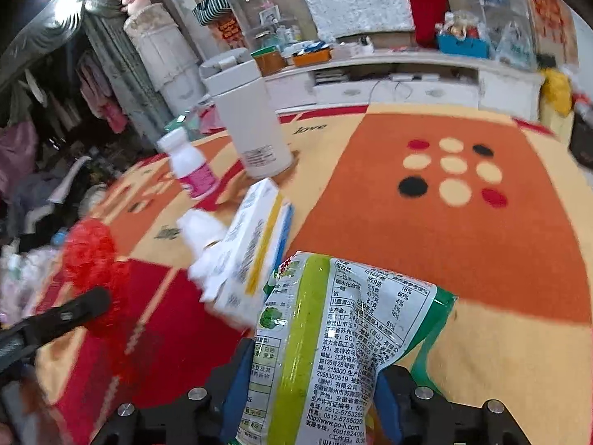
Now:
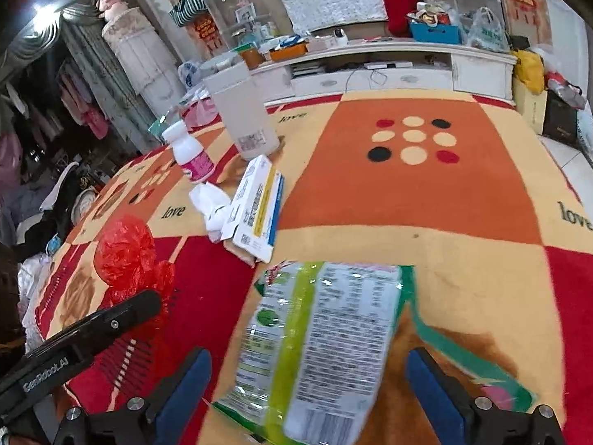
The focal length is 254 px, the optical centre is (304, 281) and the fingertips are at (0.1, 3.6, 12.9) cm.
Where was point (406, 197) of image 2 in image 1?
[446, 253]
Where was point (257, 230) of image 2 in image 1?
[252, 285]
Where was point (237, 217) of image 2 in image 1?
[225, 267]
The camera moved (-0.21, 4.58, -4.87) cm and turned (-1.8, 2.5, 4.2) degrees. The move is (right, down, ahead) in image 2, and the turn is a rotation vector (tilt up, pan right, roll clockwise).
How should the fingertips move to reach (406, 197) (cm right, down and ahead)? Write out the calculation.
In image 1: (446, 253)
Lens distortion: too large to triangulate
Estimated depth ~ 21.3 cm
Right of the camera ~ 9.5 cm
Down from the camera ~ -7.8 cm
From the fingertips = (right, down, depth) - fingertips = (9.5, -7.8, 21.3) - (0.1, 3.6, 12.9) = (9.4, -11.4, 8.4) cm
If I closed now, would that point be between the fingertips? no
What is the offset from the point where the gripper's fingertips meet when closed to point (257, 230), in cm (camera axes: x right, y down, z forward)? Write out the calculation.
In image 1: (252, 285)
Lens distortion: small
With the camera's turn undone = (252, 285) rotated by (1.8, -2.5, -4.2) degrees = (241, 281)
Disparity in y = 281 - 230 = 51 px
Pixels from centre = 281 - 281 = 0 px
Depth = (focal length * move down - pixels from centre * move ahead) / disparity = (254 * 4.58 - 0 * (-4.87)) / 51 = (1163.32 - 0) / 51 = 1163.32 / 51 = 22.8 cm
Right of the camera = (x - centre x) * depth / focal length = (257 - 304) * 22.8 / 254 = -4.2 cm
Down from the camera = (y - centre y) * depth / focal length = (230 - 281) * 22.8 / 254 = -4.6 cm
From the fingertips = (right, down, depth) - fingertips = (-4.2, -4.6, 22.8) - (0.1, 3.6, 12.9) = (-4.3, -8.2, 9.9) cm
If I closed now, would that point be between the fingertips? no
